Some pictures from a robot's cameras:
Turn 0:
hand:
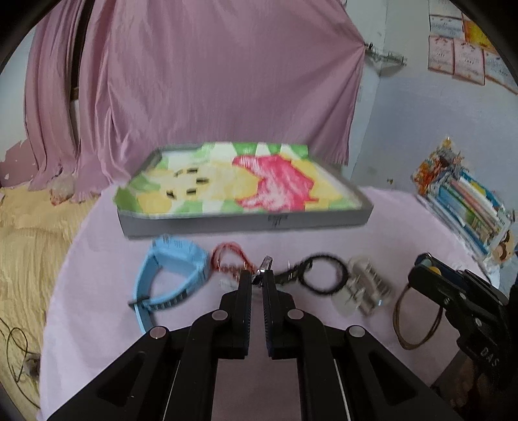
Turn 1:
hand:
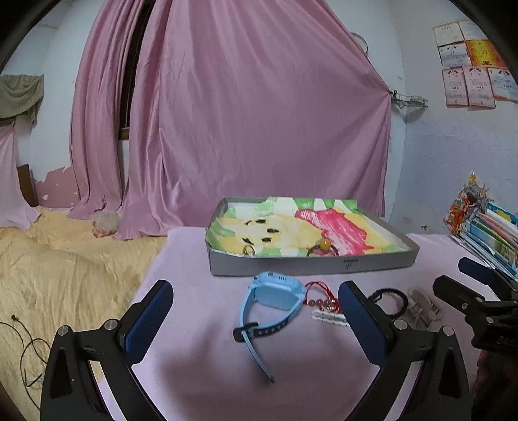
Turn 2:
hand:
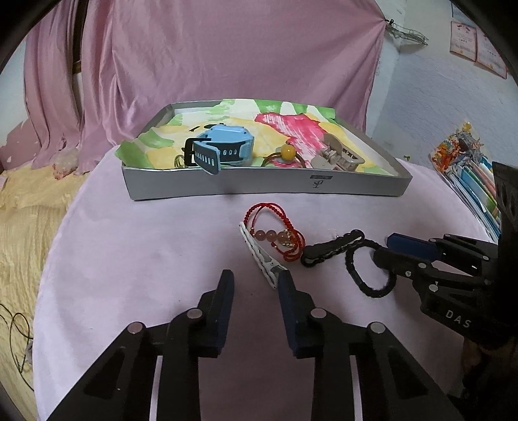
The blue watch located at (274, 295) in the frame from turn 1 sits 18.7 cm from the camera.
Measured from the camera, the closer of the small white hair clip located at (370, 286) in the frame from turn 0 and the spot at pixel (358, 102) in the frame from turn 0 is the small white hair clip located at (370, 286) in the frame from turn 0.
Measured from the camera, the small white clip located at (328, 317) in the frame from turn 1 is 18.2 cm away.
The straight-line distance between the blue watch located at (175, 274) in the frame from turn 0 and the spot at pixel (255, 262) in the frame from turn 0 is 8.4 cm.
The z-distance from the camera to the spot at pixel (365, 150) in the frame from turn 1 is 100.6 cm.
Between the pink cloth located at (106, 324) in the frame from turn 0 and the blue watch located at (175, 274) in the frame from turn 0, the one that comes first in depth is the pink cloth.
